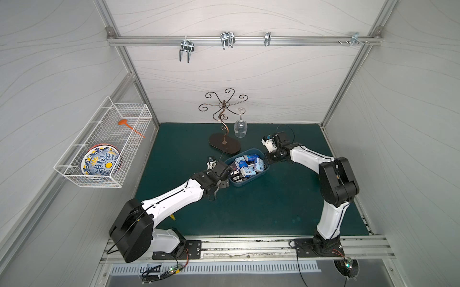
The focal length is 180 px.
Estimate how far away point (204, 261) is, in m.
0.726
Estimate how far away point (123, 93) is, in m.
0.848
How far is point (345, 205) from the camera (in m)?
0.543
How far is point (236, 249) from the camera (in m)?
0.766
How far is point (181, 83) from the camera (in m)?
1.016
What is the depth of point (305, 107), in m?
1.173
